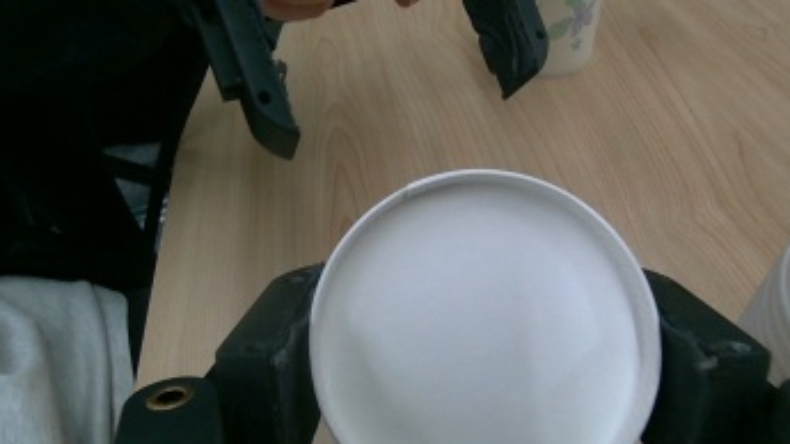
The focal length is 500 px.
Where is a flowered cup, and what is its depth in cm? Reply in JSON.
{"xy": [578, 24], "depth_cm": 30.1}
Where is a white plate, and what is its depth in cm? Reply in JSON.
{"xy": [486, 339], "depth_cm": 7.7}
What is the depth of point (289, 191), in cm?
32.2
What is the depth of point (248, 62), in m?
0.12
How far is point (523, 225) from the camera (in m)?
0.08
